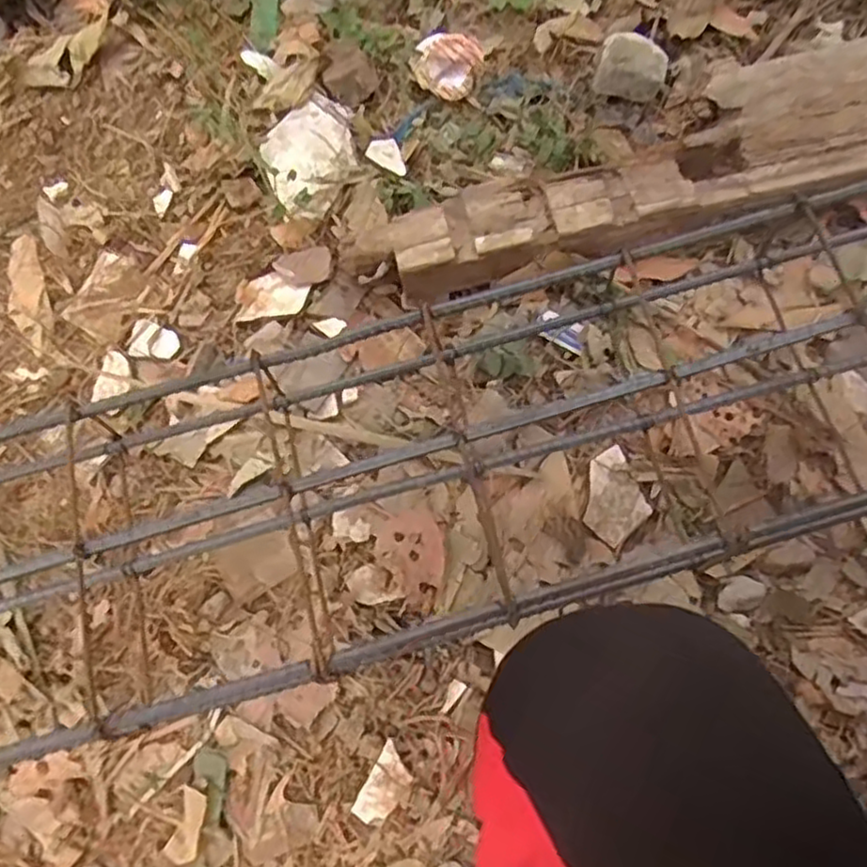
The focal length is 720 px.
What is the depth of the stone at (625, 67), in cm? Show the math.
Opposite edges: (641, 34), (622, 99)
True span ≈ 7.3 cm
Span in pixels = √((641 − 622)² + (99 − 34)²) = 68 px
Depth = focal length × true span ÷ span in pixels = 720 × 7.3 ÷ 68 = 77.3 cm
